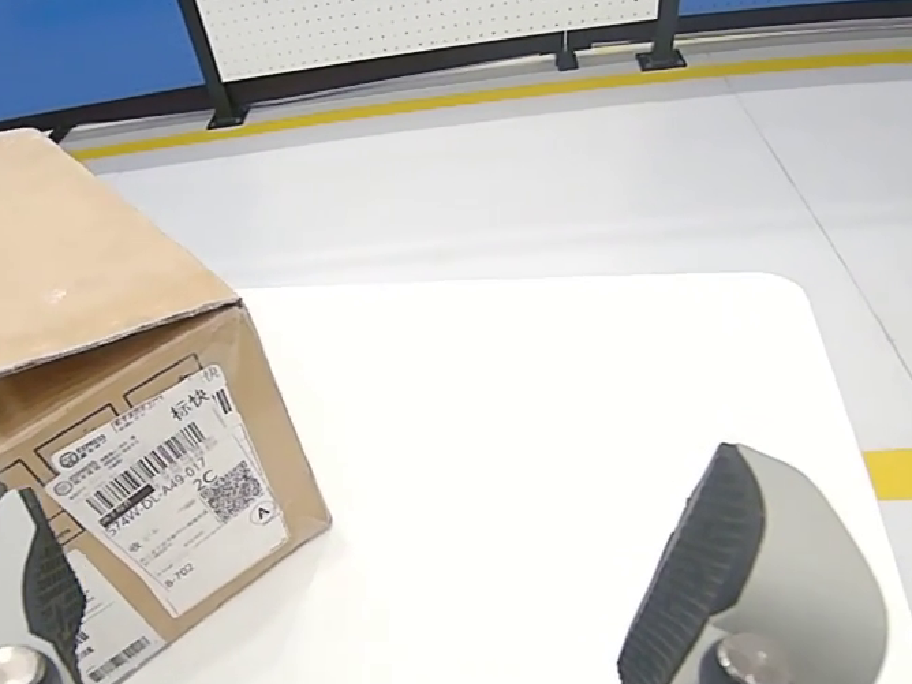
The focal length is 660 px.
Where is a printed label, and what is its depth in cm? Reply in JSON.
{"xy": [168, 485], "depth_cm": 29.3}
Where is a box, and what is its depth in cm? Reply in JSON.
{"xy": [22, 331], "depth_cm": 25.6}
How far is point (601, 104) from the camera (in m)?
1.965
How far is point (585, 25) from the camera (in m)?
2.058
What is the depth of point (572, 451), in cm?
39.3
